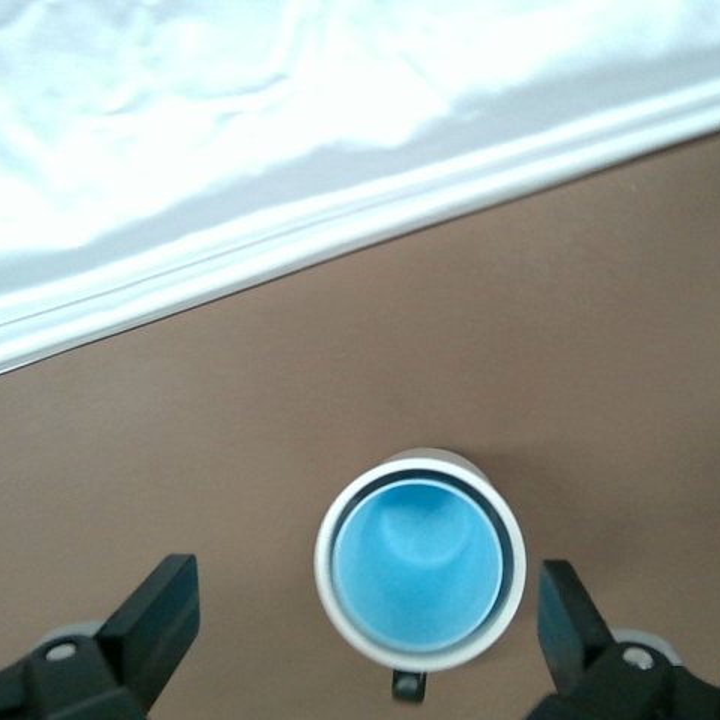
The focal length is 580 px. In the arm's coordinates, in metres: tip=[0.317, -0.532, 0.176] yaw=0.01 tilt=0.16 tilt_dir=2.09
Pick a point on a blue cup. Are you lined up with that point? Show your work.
Blue cup: at (417, 573)
Spot straight below the gripper: (413, 488)
Offset right in the picture ≈ 0.002 m
Offset up in the picture ≈ -0.047 m
Picture right, in the arm's axes = (cos(yaw), sin(yaw)) = (cos(0.01), sin(0.01)) = (1.000, 0.010)
Picture up, in the arm's axes = (-sin(yaw), cos(yaw)) = (-0.010, 1.000)
Move = offset right · picture right + offset up · picture up = 0.002 · (1.000, 0.010) + (-0.047) · (-0.010, 1.000) = (0.002, -0.047) m
New position = tip + move = (0.317, -0.532) + (0.002, -0.047) = (0.319, -0.579) m
Length of the move = √(0.002² + (-0.047)²) = 0.047 m
Lined up (within 0.02 m)? 0.047 ≥ 0.02, so no
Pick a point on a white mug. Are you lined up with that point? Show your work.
White mug: at (338, 599)
Spot straight below the gripper: (413, 488)
Offset right in the picture ≈ -0.030 m
Offset up in the picture ≈ -0.039 m
Picture right, in the arm's axes = (cos(yaw), sin(yaw)) = (cos(0.01), sin(0.01)) = (1.000, 0.010)
Picture up, in the arm's axes = (-sin(yaw), cos(yaw)) = (-0.010, 1.000)
Move = offset right · picture right + offset up · picture up = -0.030 · (1.000, 0.010) + (-0.039) · (-0.010, 1.000) = (-0.030, -0.039) m
New position = tip + move = (0.317, -0.532) + (-0.030, -0.039) = (0.287, -0.571) m
Length of the move = √((-0.030)² + (-0.039)²) = 0.049 m
Lined up (within 0.02 m)? 0.049 ≥ 0.02, so no
